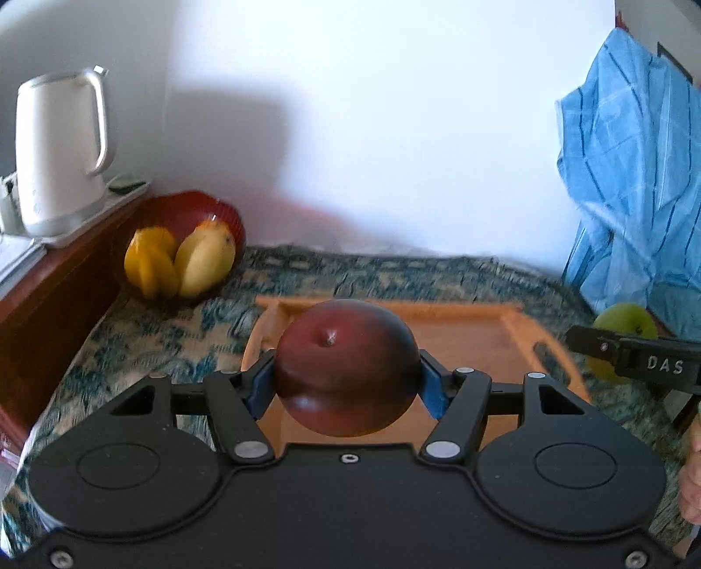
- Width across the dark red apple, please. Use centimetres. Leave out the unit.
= 5.8
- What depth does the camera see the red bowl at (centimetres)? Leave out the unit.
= 48.9
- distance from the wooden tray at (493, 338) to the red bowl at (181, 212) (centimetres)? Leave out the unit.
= 51.8
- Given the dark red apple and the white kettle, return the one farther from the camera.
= white kettle
